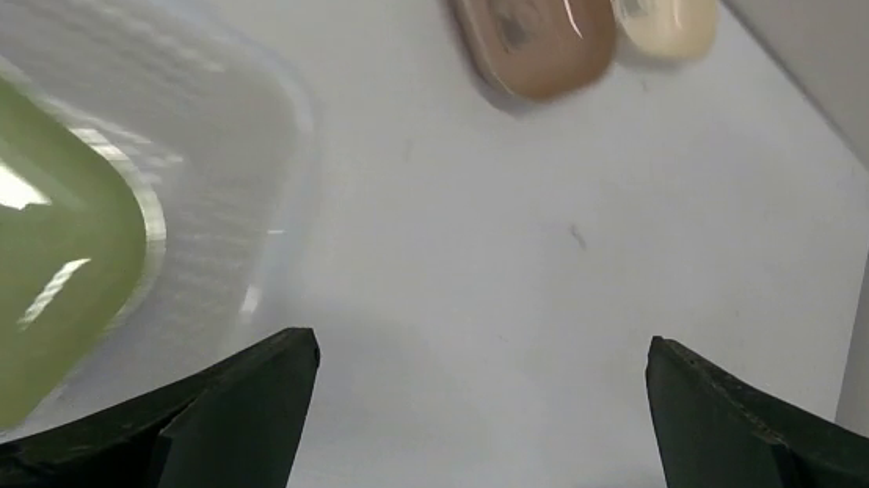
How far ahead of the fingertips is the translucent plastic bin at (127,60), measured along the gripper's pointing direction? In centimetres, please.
17.5cm forward.

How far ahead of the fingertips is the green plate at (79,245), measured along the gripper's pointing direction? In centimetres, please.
8.8cm forward.

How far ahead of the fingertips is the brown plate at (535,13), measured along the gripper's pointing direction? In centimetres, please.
38.6cm forward.

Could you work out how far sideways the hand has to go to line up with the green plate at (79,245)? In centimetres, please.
17.0cm to the left, more or less.

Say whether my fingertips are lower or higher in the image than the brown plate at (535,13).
In the image, the fingertips appear lower than the brown plate at (535,13).

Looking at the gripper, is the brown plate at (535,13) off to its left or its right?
Easy: right.

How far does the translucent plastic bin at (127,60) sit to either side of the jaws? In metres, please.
Estimate: 0.170m to the left.

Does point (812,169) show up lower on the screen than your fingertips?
No.

